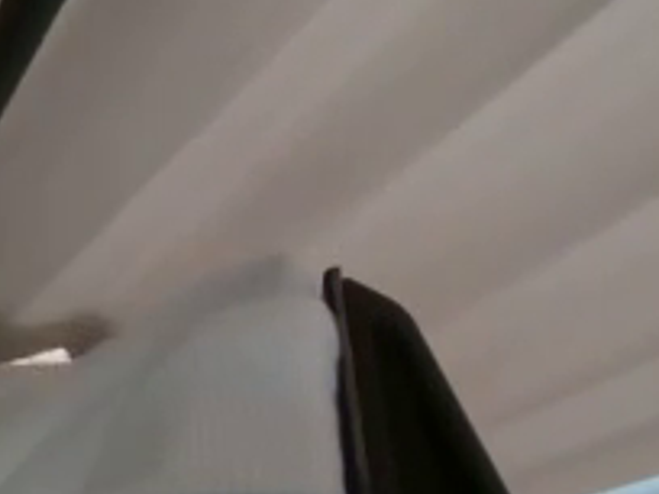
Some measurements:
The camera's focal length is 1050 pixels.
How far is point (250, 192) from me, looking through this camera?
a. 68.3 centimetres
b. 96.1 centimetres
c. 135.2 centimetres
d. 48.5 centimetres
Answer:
b
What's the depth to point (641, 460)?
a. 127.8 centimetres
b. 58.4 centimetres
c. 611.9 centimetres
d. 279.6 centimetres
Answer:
a
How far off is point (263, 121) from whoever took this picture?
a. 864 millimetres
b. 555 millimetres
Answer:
a
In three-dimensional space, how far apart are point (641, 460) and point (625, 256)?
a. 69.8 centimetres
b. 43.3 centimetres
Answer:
b
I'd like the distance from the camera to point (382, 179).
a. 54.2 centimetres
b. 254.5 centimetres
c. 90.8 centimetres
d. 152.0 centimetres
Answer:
c
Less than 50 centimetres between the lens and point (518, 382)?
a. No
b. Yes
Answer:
a
